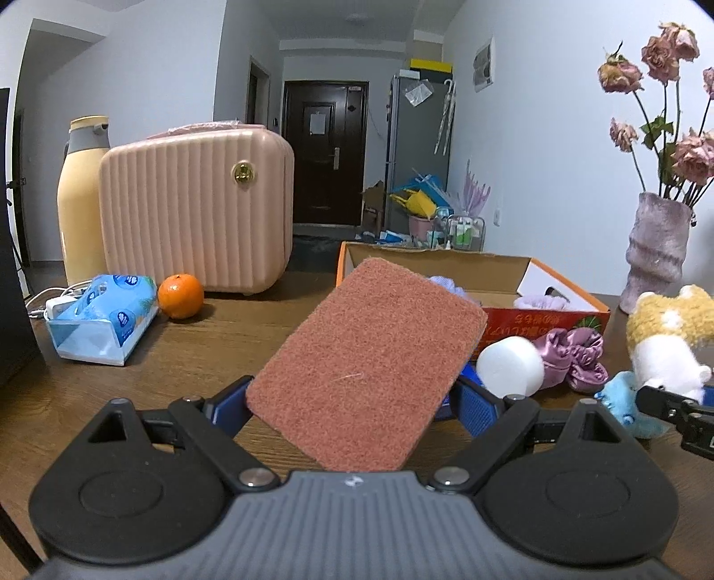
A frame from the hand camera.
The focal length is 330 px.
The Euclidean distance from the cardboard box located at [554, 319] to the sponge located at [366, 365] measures 0.9 feet.
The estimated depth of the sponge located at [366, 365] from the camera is 0.4 feet.
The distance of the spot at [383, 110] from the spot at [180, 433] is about 15.9 feet.
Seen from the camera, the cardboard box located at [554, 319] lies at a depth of 1.0 feet.
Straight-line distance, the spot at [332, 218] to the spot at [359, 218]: 1.3 feet.
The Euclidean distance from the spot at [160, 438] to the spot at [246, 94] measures 11.8 feet.
